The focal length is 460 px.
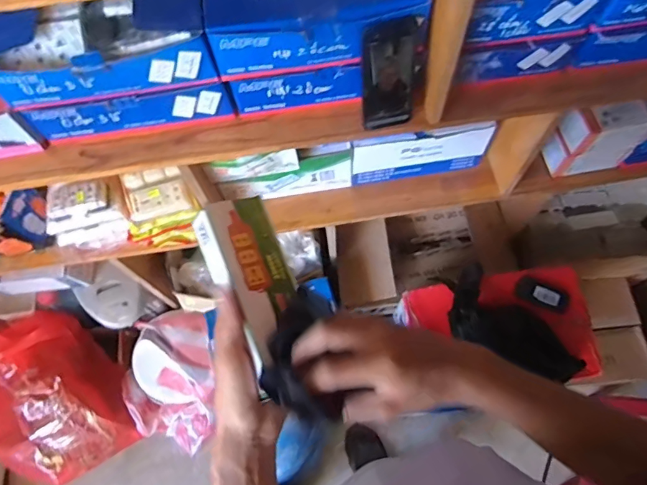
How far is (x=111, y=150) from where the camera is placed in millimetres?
710

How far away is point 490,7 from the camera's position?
1.917ft

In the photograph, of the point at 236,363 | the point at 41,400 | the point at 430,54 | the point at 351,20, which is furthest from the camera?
the point at 41,400

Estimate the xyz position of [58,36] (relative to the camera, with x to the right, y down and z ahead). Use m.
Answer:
(-0.334, -0.260, 0.583)

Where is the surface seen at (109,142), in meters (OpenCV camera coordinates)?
(-0.329, -0.154, 0.707)

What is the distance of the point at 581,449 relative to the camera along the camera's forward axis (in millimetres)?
411

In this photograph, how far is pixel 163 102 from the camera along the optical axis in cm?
66.6

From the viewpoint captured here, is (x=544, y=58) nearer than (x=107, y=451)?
Yes

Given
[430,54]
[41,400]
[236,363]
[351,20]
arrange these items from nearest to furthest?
[236,363], [351,20], [430,54], [41,400]

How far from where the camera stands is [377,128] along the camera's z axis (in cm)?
70.0

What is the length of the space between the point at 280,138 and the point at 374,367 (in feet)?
1.55

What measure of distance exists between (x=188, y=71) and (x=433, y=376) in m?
0.50

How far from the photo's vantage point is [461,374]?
0.37 m

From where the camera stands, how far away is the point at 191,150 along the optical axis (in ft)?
2.33

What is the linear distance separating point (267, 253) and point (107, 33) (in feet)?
1.36

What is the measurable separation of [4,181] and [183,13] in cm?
39.7

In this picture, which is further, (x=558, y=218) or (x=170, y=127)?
(x=558, y=218)

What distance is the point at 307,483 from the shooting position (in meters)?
1.30

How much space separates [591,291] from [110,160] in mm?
1289

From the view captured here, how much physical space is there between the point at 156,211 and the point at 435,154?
54.9 cm

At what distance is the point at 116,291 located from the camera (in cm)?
119.2

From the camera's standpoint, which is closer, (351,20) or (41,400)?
(351,20)

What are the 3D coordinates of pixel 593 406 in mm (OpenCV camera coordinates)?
(244, 149, 412)
